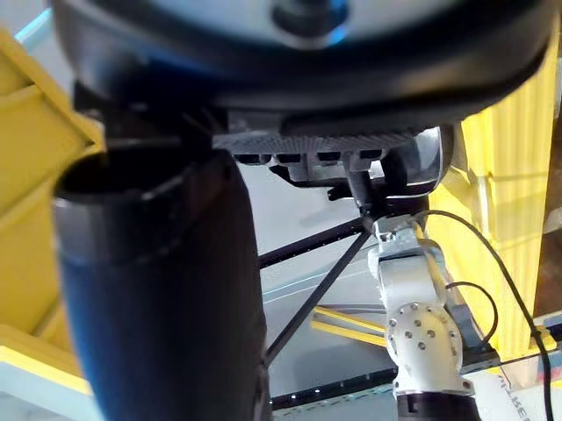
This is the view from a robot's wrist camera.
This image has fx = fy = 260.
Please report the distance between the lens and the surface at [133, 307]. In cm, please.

3.9

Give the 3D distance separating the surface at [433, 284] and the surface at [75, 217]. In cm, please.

32.1

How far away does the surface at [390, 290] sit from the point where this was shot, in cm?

29.6

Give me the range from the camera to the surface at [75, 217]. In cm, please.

3.5

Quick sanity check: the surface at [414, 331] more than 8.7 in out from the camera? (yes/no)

Yes

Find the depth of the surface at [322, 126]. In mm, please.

61

